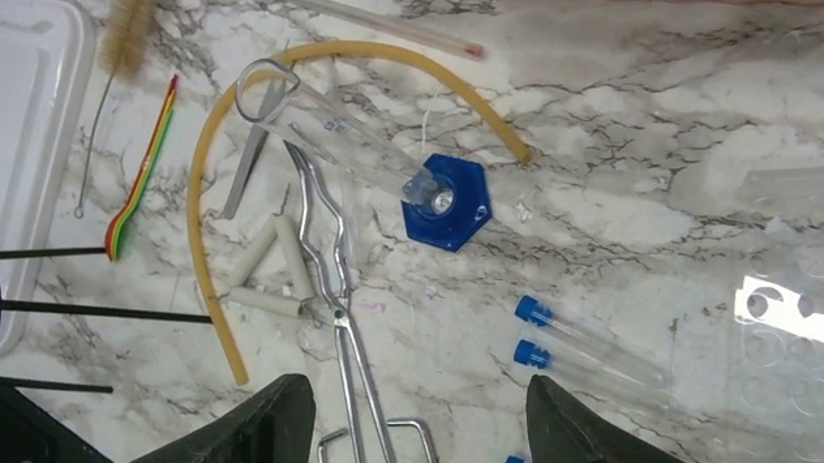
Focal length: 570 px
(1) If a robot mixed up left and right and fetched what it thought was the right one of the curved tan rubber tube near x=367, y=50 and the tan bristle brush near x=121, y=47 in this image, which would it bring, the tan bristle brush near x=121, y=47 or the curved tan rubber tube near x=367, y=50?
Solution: the tan bristle brush
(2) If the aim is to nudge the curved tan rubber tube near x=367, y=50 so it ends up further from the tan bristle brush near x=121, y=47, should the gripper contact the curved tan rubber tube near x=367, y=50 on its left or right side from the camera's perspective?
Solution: left
